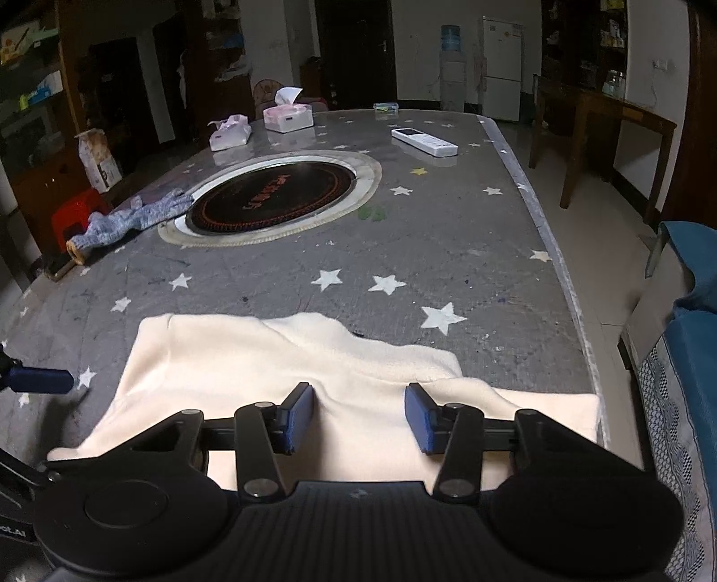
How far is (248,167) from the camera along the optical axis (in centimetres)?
51.6

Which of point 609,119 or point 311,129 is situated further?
point 609,119

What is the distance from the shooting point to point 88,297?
0.921ft

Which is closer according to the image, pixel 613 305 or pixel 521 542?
pixel 521 542

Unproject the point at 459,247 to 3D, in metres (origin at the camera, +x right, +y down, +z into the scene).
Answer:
(0.089, -0.055, 0.280)

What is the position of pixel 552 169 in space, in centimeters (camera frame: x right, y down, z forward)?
(161.7, -116.7, 224.6)

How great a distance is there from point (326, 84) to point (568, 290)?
184.78 inches

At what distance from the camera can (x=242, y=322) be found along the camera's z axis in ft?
0.611

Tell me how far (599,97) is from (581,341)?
1.945 metres

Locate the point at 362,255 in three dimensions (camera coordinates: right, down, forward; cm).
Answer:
(0.4, -4.6, 28.1)

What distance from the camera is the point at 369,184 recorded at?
0.400m

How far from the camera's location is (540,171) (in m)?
2.192

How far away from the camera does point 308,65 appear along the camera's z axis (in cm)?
337.3

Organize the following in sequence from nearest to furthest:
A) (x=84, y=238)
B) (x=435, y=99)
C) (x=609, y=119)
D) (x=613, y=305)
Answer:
1. (x=84, y=238)
2. (x=613, y=305)
3. (x=609, y=119)
4. (x=435, y=99)

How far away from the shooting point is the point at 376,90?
3.886 m

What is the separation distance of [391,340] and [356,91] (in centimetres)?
479.3

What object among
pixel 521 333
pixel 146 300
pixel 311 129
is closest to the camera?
pixel 521 333

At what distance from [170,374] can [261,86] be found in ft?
14.211

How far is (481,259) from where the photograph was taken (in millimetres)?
266

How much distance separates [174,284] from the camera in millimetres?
276

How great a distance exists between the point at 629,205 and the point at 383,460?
2.745 metres

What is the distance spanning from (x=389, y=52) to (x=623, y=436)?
4.787 metres

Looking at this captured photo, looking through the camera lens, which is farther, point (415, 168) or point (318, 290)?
point (415, 168)
